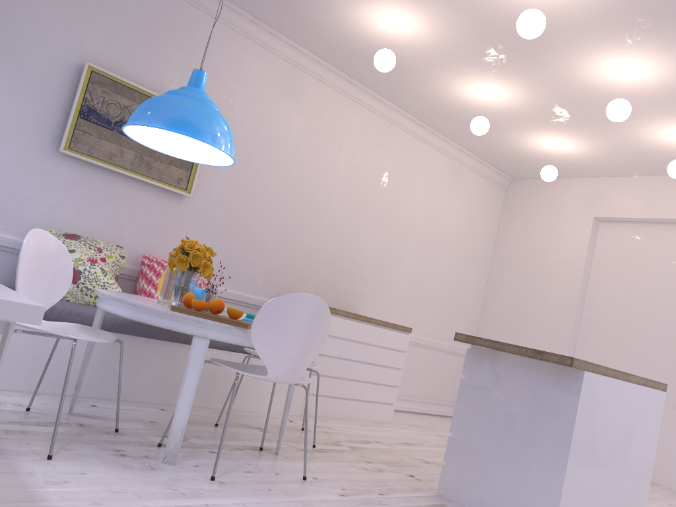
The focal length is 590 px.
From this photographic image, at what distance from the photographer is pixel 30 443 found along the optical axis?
233 centimetres

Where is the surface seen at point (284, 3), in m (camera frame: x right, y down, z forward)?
(-0.39, -1.85, 4.33)

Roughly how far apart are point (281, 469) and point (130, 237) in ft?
7.11

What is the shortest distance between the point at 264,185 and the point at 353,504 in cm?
296

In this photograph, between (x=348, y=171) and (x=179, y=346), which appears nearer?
(x=179, y=346)

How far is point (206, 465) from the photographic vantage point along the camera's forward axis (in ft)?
8.55

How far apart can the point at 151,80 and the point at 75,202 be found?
1037 mm

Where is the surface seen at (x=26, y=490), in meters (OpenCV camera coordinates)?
(-1.00, 0.76, 1.88)

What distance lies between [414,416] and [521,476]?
3327mm

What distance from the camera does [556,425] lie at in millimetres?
2712

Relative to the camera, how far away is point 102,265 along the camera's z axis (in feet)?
12.1

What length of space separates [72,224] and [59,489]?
238cm

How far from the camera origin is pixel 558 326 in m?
6.30

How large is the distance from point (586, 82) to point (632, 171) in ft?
6.57

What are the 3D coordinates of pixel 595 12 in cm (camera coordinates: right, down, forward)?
(156, -147, 356)

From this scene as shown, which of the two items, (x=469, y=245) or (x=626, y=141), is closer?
(x=626, y=141)

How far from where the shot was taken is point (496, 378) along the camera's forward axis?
2.99 meters

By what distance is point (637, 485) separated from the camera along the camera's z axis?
10.4 feet

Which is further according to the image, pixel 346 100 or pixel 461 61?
pixel 346 100

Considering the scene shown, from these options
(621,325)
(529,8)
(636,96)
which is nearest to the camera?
(529,8)

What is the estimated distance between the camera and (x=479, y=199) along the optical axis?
6878 millimetres

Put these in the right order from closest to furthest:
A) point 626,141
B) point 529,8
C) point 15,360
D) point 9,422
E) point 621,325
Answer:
point 9,422 → point 15,360 → point 529,8 → point 626,141 → point 621,325

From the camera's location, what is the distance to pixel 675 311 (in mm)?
5627
